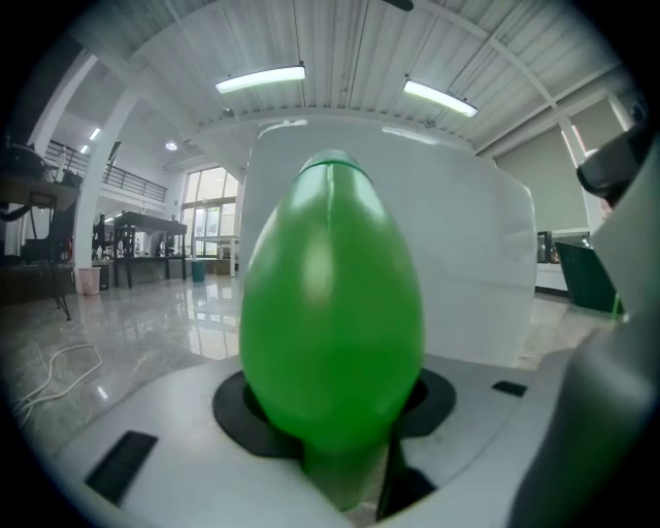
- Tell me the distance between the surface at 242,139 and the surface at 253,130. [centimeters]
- about 43.2 centimeters
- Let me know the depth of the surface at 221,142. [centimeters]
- about 261.6 centimeters
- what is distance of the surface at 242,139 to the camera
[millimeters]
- about 2680 millimeters
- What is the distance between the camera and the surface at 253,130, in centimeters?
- about 245.4 centimeters
